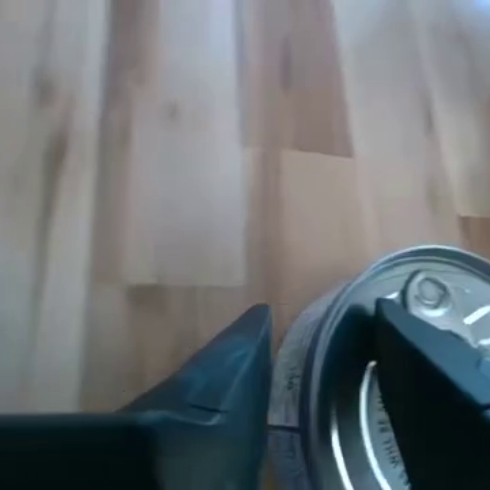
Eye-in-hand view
vertical error from the gripper axis to the silver-lidded tin at <334, 449>, wrist view (cm; use signs: + is up): -1
estimated depth of the silver-lidded tin at <334, 449> (cm): 9
